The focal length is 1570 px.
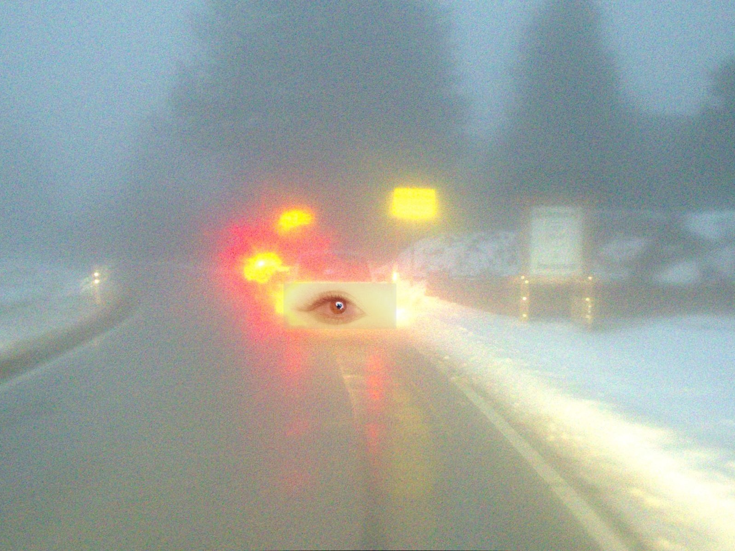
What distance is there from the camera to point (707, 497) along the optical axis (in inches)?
356

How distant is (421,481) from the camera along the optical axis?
34.5m

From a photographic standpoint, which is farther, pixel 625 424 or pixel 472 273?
pixel 472 273

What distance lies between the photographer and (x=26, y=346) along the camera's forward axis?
22.2 meters

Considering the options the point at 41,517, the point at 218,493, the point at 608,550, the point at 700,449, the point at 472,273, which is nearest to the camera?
the point at 608,550

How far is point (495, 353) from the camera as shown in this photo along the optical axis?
1982 cm

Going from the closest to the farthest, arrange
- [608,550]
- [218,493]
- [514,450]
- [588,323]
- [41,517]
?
[608,550], [41,517], [218,493], [514,450], [588,323]

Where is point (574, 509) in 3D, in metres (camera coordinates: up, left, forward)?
(-1.39, -1.23, 9.39)

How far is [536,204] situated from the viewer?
28276 mm

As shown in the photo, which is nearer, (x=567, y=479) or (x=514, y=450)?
(x=567, y=479)

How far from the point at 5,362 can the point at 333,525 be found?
12537mm

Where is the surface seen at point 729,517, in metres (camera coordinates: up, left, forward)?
(-1.30, -1.96, 8.51)

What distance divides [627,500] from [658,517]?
2.17 feet

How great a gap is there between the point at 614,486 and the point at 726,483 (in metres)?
1.19

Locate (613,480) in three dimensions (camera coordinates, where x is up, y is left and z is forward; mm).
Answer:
(-1338, -1617, 10350)

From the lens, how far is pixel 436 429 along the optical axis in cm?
3456

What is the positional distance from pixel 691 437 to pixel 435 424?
2320 cm

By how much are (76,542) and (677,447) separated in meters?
4.60

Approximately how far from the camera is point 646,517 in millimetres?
9111

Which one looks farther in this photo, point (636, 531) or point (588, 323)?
point (588, 323)

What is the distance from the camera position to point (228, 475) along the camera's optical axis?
10444mm

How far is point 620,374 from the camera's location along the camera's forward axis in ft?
59.2

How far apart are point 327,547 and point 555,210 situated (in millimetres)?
20637
